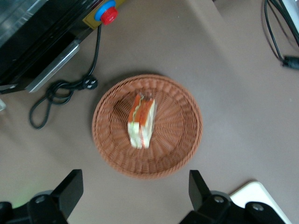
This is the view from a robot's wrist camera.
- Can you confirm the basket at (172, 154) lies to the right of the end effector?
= Yes.
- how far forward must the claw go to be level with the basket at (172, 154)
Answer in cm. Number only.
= 35.7
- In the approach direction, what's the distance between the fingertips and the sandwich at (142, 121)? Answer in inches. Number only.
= 9.3
